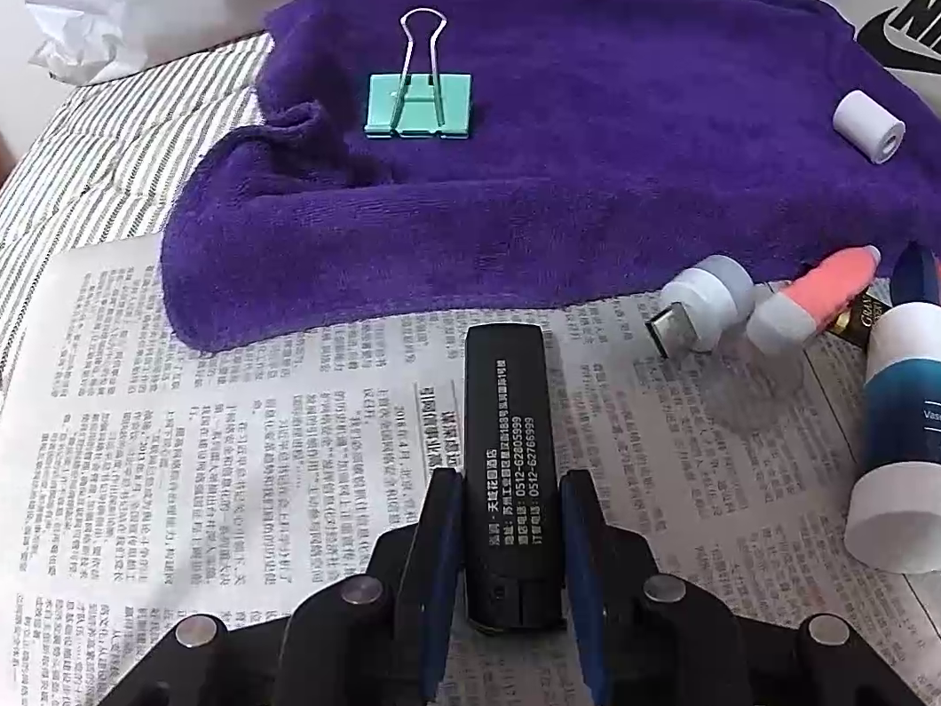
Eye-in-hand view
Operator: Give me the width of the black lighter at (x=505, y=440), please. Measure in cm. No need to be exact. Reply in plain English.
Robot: The width across the black lighter at (x=505, y=440) works out to 2 cm.
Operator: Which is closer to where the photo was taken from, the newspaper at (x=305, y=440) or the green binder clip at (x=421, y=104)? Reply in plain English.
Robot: For the newspaper at (x=305, y=440) versus the green binder clip at (x=421, y=104), closer to the camera is the newspaper.
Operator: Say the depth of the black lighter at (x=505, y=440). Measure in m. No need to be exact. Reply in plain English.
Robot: Along the camera's viewing axis, the black lighter at (x=505, y=440) is 0.12 m out.
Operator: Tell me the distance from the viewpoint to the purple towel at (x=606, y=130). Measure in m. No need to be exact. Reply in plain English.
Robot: The distance between the lens and the purple towel at (x=606, y=130) is 0.21 m.
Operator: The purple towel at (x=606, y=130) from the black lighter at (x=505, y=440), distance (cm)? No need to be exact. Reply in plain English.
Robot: The real-world distance between the purple towel at (x=606, y=130) and the black lighter at (x=505, y=440) is approximately 15 cm.
